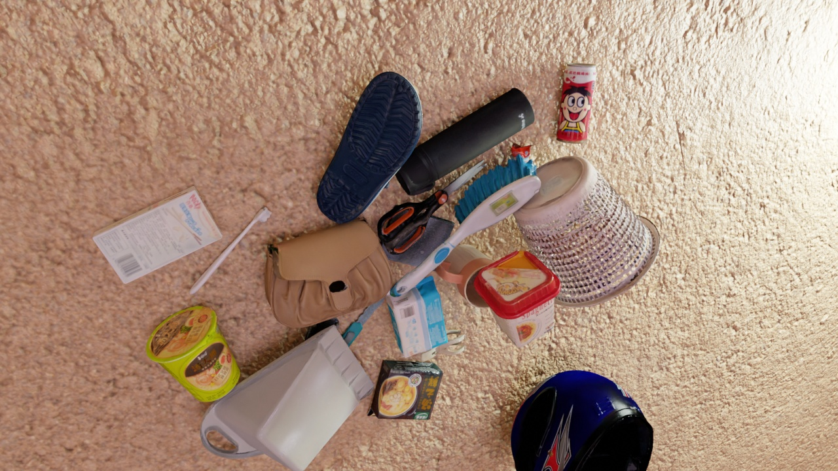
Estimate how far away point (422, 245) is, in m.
1.04
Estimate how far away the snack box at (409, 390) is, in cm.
114.4
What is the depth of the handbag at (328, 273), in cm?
96.4
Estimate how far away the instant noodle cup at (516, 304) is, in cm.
98.9
